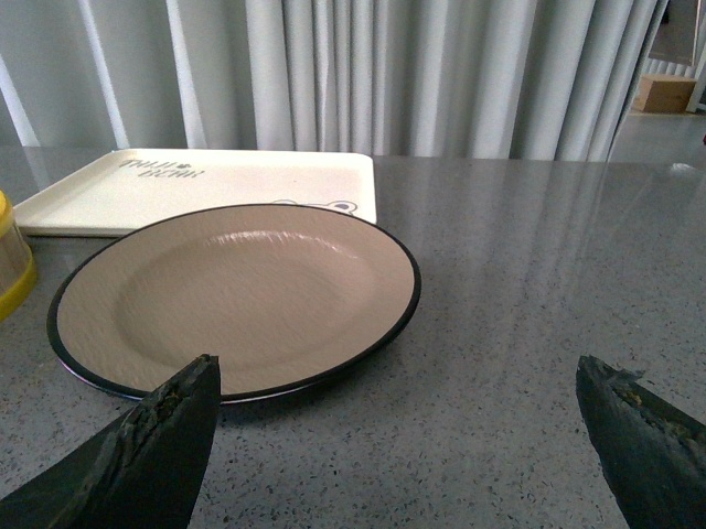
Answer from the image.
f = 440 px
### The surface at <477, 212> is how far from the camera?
51.1 cm.

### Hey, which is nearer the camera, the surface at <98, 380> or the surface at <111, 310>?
The surface at <98, 380>.

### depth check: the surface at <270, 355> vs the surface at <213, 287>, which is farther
The surface at <213, 287>.

